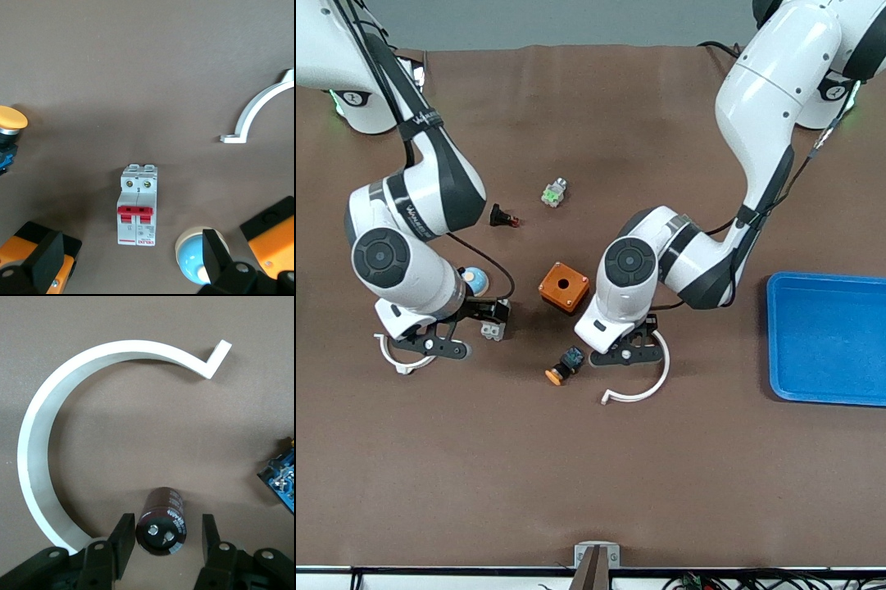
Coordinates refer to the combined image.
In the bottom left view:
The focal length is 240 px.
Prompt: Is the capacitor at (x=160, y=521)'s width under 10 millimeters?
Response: no

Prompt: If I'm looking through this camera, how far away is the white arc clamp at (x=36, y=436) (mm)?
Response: approximately 157 millimeters

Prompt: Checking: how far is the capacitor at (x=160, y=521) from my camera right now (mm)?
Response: approximately 134 millimeters

